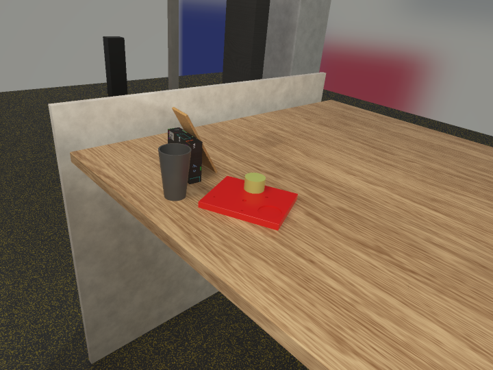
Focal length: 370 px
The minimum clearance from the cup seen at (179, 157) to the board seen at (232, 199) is 1.6 inches.
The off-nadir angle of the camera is 63°.
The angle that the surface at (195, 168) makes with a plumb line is 0°.
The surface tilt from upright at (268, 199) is 89°.
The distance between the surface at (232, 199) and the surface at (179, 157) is 5.5 inches.
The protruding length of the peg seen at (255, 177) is 1.1 inches.
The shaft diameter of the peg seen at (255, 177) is 1.8 inches.
